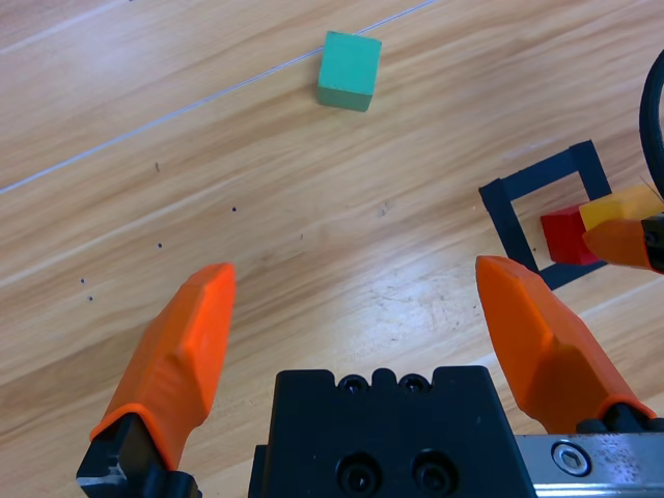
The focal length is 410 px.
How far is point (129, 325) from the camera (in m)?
0.331
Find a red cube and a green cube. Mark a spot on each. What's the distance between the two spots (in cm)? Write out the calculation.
Red cube: pixel (563, 225), depth ≈ 30.5 cm
Green cube: pixel (351, 56), depth ≈ 28.7 cm
Difference in the image plane ≈ 20.0 cm
Depth difference = 30.5 − 28.7 = 1.8 cm
Straight-line distance = √(difference in the image plane² + depth difference²) = √(20.0² + 1.8²) = 20.1 cm
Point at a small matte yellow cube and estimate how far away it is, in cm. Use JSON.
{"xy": [637, 202], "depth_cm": 25.4}
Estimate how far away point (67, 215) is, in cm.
32.7
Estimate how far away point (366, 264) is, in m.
0.334
